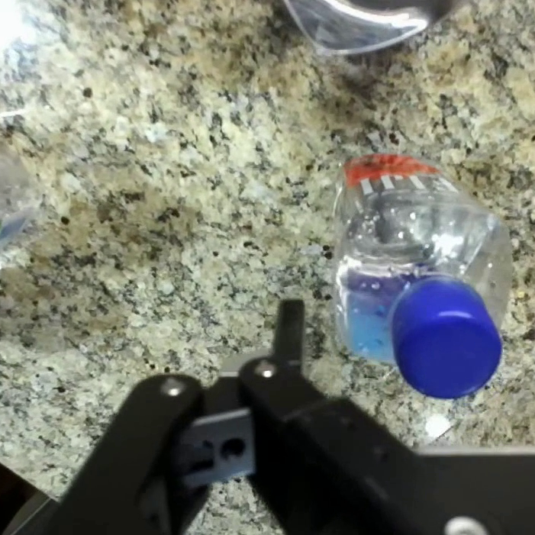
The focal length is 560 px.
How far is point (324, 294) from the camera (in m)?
0.345
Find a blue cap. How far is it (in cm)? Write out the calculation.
Location: (442, 327)
Edge pixels: (414, 283), (470, 392)
Span in pixels = sqrt((470 - 414)^2 + (392 - 283)^2) = 123 px
Real span ≈ 3.5 cm
Distance from the camera = focal length * real span / span in pixels = 560 * 3.5 / 123 = 15.9 cm
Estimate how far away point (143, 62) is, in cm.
29.8
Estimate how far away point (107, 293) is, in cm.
34.4
